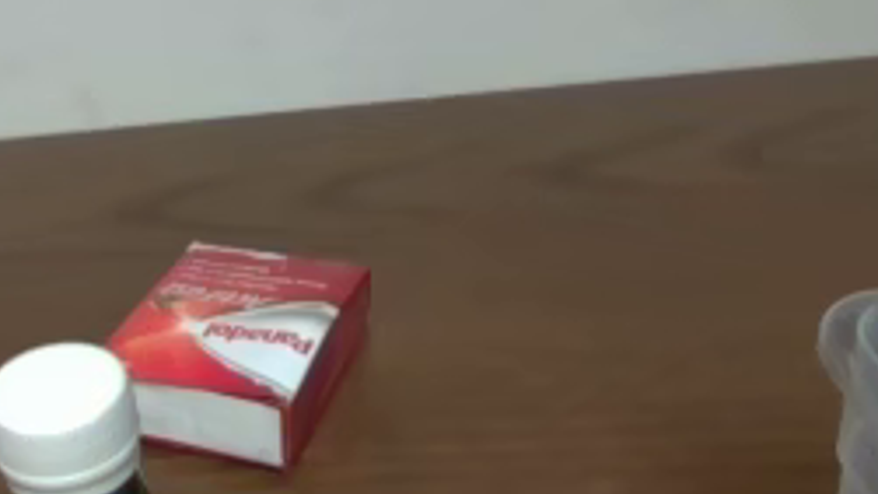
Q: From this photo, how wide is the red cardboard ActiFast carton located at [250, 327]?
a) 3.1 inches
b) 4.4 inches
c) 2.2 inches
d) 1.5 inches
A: a
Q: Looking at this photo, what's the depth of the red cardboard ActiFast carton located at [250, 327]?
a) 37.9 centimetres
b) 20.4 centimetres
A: a
